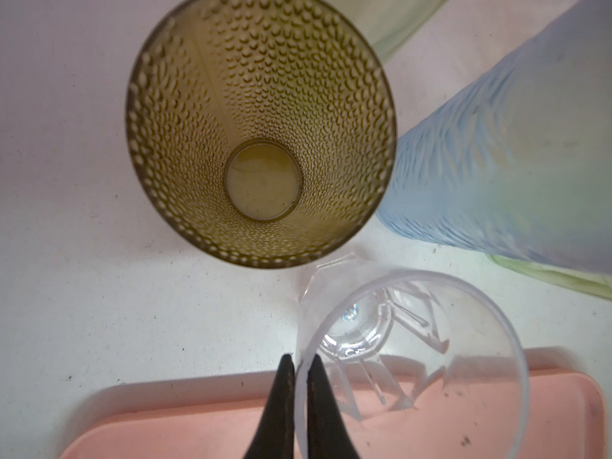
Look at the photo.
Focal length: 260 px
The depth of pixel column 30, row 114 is 14.2cm.
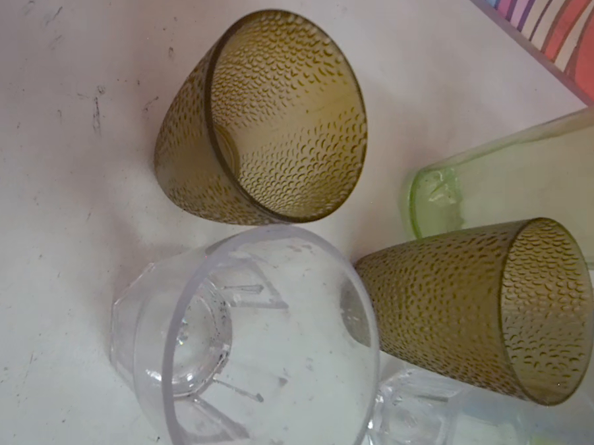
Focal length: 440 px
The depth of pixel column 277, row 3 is 27.3cm.
